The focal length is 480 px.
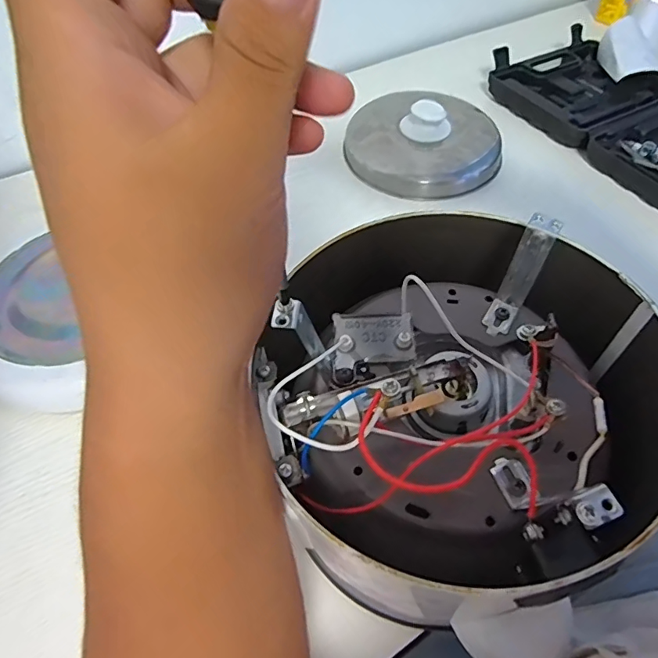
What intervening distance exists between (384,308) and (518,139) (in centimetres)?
44.0

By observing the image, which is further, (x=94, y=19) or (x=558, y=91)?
(x=558, y=91)

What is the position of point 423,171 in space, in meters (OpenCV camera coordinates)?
(0.104, -0.171, 0.507)

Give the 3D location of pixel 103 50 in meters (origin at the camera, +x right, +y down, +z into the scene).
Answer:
(-0.046, -0.058, 0.101)

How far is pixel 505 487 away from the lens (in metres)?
0.225

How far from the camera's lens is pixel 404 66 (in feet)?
2.413

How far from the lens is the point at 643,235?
0.493 metres

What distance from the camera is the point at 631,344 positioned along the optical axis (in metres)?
0.258

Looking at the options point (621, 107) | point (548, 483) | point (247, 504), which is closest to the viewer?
point (247, 504)

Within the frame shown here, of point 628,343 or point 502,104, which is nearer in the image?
point 628,343

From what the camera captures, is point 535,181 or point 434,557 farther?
point 535,181

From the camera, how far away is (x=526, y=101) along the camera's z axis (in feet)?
1.910

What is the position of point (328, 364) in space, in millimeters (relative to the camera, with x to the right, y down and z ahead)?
(1, 19, 266)

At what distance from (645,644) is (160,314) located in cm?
28.3

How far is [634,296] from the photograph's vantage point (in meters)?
0.250

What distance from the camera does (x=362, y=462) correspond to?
0.784ft

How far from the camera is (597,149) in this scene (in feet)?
1.725

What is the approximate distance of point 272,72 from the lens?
0.102m

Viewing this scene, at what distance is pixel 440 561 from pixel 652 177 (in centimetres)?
48.1

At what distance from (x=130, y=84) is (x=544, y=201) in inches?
20.81

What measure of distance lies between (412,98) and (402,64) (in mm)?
196

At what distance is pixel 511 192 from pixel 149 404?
1.729ft

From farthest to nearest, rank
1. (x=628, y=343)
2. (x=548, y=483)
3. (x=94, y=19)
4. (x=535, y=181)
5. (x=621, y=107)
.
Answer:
(x=621, y=107)
(x=535, y=181)
(x=628, y=343)
(x=548, y=483)
(x=94, y=19)
